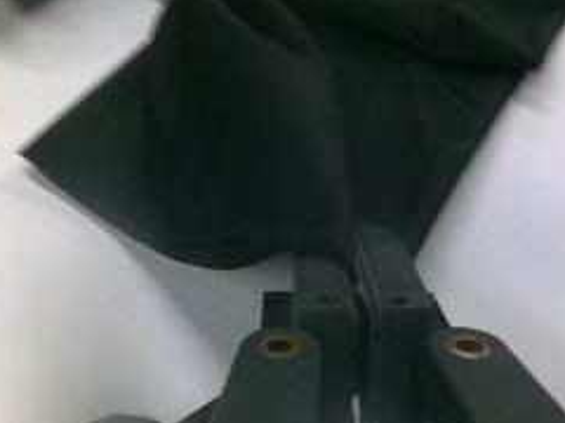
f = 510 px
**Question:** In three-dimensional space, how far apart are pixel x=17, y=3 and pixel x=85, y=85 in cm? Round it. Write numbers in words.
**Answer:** eight centimetres

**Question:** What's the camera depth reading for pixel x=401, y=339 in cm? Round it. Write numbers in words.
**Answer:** eight centimetres

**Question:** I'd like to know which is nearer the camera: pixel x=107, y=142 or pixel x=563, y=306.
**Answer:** pixel x=563, y=306

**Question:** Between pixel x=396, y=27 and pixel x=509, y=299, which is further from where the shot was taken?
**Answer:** pixel x=396, y=27

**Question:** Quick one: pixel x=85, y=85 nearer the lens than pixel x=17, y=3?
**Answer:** yes

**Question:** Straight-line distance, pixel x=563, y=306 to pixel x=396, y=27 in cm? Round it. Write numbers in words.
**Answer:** thirteen centimetres

